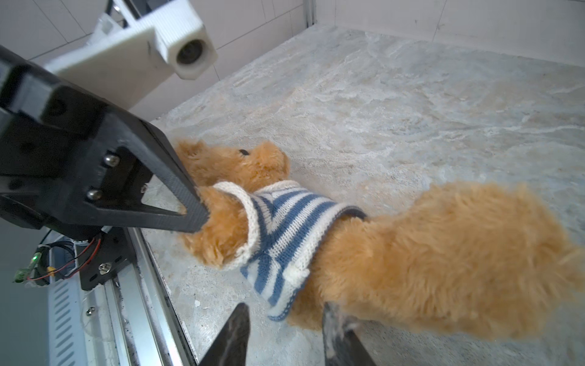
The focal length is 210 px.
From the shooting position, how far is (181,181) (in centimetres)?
12.6

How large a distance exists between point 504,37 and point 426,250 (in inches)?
23.19

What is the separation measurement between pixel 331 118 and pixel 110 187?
1.185ft

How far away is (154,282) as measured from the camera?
0.908ft

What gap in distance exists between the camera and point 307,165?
0.338m

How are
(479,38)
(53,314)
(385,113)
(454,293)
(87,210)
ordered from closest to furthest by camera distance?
(454,293), (87,210), (53,314), (385,113), (479,38)

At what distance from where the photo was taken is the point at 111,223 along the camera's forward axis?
12.2 centimetres

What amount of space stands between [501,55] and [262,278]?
23.49 inches

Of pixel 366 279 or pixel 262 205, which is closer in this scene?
pixel 366 279

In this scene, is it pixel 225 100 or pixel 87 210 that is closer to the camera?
pixel 87 210

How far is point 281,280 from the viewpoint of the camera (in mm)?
136

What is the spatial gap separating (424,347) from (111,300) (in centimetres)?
36.4

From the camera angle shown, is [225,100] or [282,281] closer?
[282,281]

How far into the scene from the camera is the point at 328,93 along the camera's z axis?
17.40 inches

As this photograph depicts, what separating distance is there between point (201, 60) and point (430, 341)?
0.962 ft

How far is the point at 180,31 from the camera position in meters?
0.121

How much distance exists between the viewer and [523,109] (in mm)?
319

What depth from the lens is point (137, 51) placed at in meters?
0.124

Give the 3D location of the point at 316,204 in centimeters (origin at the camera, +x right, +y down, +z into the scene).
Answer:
(2.5, 0.5, 14.9)

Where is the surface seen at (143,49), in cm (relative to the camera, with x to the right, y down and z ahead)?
(-8.3, -8.3, 12.4)

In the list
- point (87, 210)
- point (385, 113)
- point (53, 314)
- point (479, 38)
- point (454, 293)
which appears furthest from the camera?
point (479, 38)

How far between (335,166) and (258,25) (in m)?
0.567

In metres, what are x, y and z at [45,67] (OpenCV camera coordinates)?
(-0.120, -0.062, 0.106)
